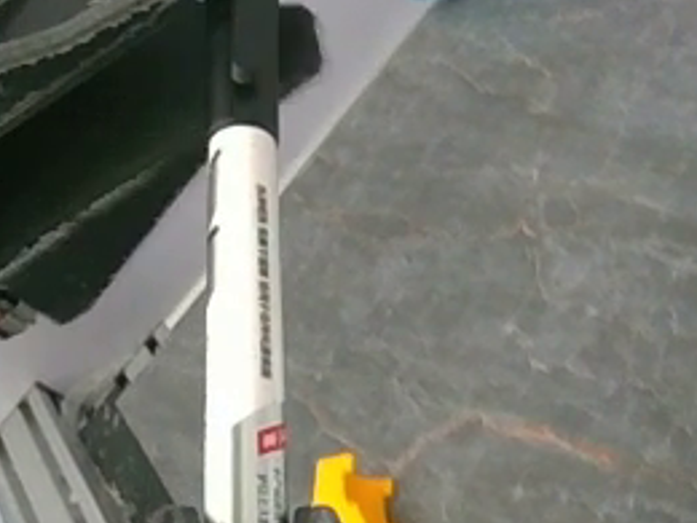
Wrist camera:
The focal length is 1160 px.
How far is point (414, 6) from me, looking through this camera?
About 67.8 cm

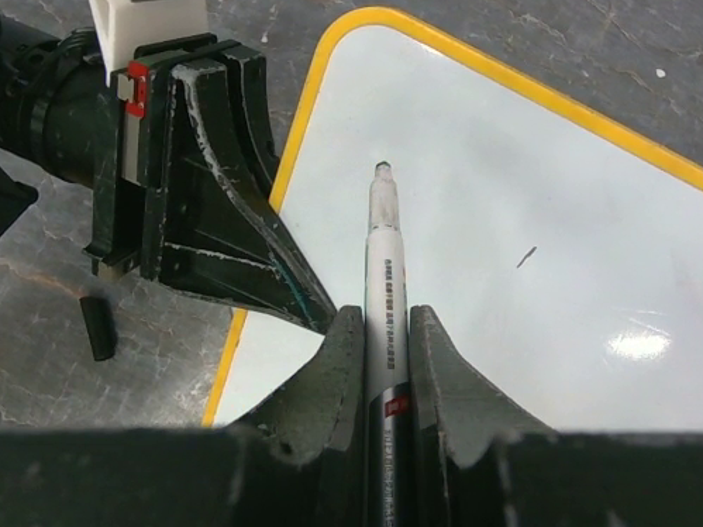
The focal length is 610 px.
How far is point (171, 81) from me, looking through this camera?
About 22.1 cm

